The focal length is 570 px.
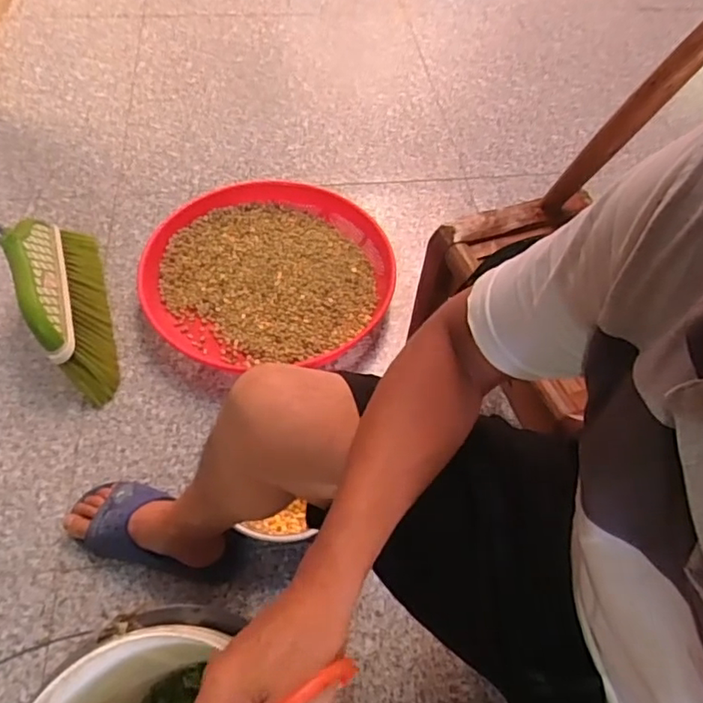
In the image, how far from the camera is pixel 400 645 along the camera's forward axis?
0.751 metres

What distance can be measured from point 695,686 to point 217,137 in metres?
1.325

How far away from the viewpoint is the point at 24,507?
830 mm

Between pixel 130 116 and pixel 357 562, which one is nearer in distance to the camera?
pixel 357 562

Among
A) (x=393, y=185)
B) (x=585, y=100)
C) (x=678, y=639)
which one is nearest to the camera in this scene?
(x=678, y=639)

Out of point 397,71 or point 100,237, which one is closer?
point 100,237

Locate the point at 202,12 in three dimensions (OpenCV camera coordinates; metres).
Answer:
(-0.417, -0.950, 1.585)

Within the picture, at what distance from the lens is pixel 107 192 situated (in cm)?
120.5

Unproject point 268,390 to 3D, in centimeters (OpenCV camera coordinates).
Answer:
(-6.7, 3.2, 45.5)

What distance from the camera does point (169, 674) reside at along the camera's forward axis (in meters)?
0.666

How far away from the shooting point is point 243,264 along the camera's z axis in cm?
109.8

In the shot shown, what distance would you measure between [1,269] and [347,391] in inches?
35.89

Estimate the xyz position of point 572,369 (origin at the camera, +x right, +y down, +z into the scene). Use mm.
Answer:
(147, 12, 376)

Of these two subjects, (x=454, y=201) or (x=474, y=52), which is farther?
(x=474, y=52)

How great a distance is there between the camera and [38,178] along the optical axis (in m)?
1.210

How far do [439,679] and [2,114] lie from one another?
1.460 meters

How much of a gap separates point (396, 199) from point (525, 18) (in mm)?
859

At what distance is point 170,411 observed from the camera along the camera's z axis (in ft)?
3.053

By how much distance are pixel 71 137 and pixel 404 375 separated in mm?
1212

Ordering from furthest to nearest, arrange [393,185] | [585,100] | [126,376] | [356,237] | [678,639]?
[585,100] → [393,185] → [356,237] → [126,376] → [678,639]

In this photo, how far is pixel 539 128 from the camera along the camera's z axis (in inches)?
54.03

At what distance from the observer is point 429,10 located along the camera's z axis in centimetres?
168.0

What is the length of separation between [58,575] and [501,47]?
1.608 meters
